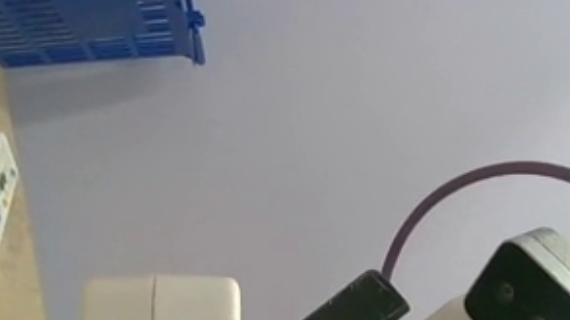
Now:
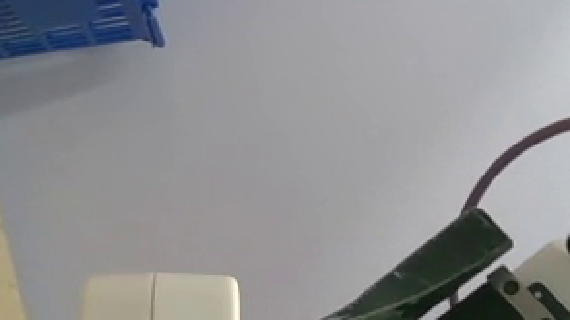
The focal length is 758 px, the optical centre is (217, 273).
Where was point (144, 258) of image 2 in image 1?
[167, 272]
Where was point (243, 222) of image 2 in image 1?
[268, 243]
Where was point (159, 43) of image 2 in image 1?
[200, 61]
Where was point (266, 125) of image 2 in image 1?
[299, 149]
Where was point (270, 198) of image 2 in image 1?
[297, 222]
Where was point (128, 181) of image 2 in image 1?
[158, 194]
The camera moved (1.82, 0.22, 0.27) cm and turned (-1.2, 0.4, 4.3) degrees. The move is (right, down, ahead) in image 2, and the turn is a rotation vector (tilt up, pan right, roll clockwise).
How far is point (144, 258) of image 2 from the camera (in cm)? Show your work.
Match in image 1: (167, 272)
Lens distortion: small
With the camera's turn undone = (167, 272) rotated by (1.2, -0.4, -4.3) degrees = (161, 260)
Shift in x = 161 - 144 = 17 px
Pixels from centre = 161 - 217 = -56 px
Depth = (focal length · move right - pixels from centre · move ahead) / shift = (758 · 1.82 - (-56) · 0.27) / 17 = (1379.56 - (-15.12)) / 17 = 1394.68 / 17 = 82.0 cm
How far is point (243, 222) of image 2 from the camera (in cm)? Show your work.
Match in image 1: (268, 243)
Lens distortion: small
With the camera's turn undone = (268, 243) rotated by (1.2, -0.4, -4.3) degrees = (260, 224)
Shift in x = 260 - 243 = 17 px
Pixels from centre = 260 - 217 = 43 px
Depth = (focal length · move right - pixels from centre · move ahead) / shift = (758 · 1.82 - 43 · 0.27) / 17 = (1379.56 - 11.61) / 17 = 1367.95 / 17 = 80.5 cm
